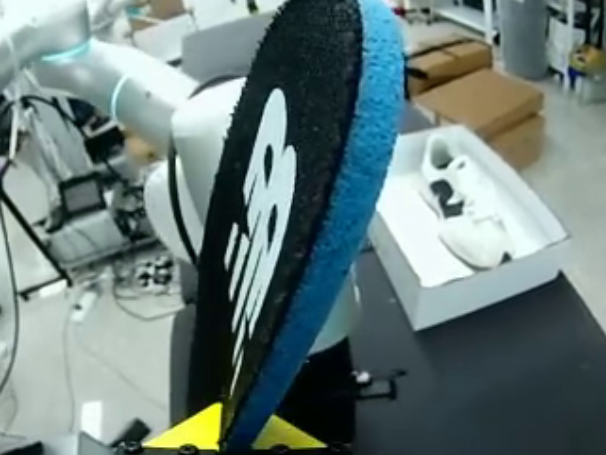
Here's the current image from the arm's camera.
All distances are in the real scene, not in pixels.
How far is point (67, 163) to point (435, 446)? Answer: 2.20 meters.
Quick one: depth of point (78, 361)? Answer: 1.53 meters.
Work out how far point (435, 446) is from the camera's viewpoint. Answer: 0.45 meters.
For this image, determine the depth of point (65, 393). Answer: 1.40 meters.
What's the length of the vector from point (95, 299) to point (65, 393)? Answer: 0.54 meters.
